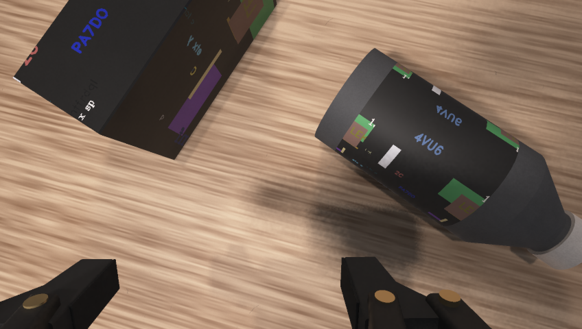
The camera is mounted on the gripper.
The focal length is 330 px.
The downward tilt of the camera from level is 82°.
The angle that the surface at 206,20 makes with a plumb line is 0°.
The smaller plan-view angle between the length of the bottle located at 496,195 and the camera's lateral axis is 36°.
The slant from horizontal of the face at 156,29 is 0°.
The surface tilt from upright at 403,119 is 83°.
